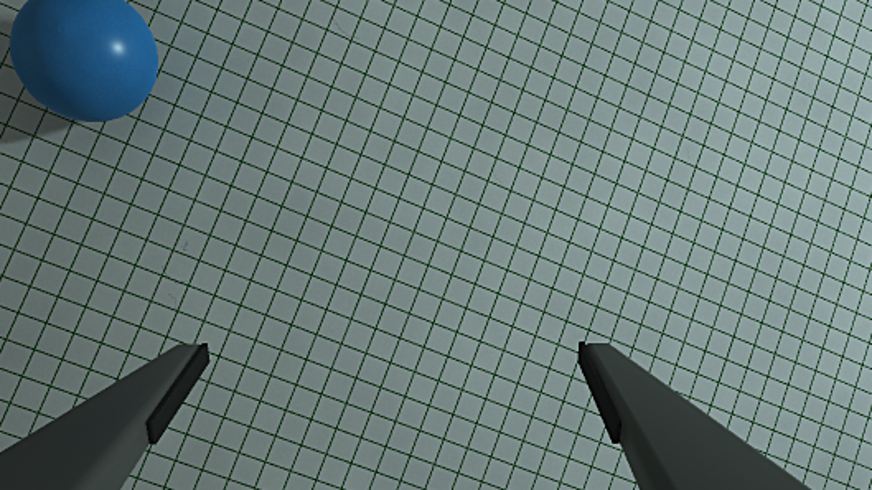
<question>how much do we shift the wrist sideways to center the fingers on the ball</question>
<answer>Left by 10.7 centimeters</answer>
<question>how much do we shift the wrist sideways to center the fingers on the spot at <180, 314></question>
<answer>Left by 9.2 centimeters</answer>
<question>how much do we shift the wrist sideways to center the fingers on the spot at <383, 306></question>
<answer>Left by 1.1 centimeters</answer>
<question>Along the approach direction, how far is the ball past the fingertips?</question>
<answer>8.8 centimeters</answer>
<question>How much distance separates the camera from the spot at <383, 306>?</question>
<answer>28.1 centimeters</answer>
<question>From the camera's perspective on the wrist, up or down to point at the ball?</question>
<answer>Up</answer>
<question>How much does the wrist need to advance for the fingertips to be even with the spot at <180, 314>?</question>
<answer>9.9 centimeters</answer>
